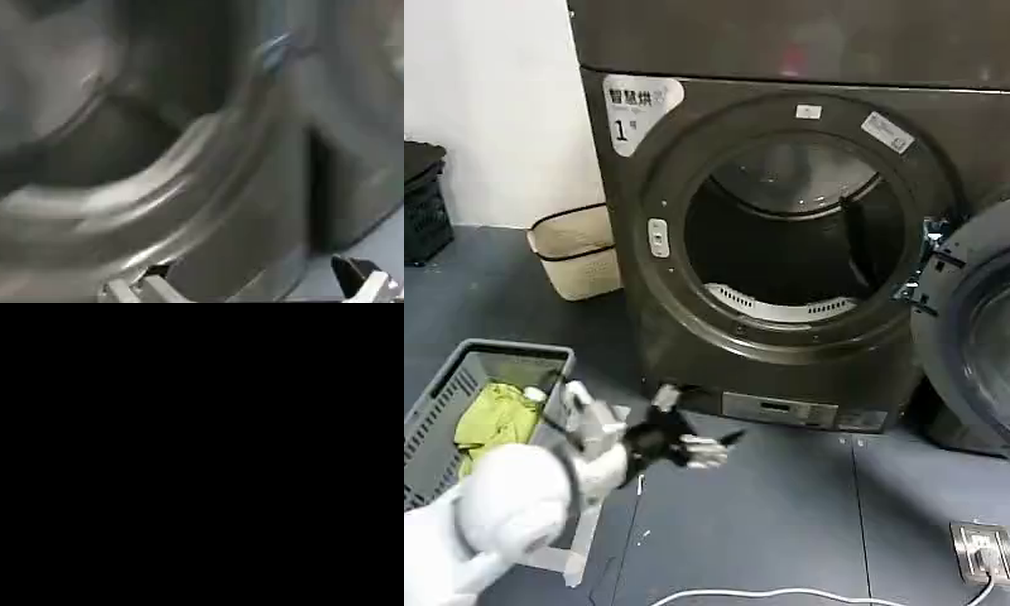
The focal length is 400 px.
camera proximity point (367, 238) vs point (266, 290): Point (266, 290).
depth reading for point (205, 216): 62.4 cm.
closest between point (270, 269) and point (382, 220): Point (270, 269).
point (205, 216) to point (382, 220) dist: 60.8 cm.
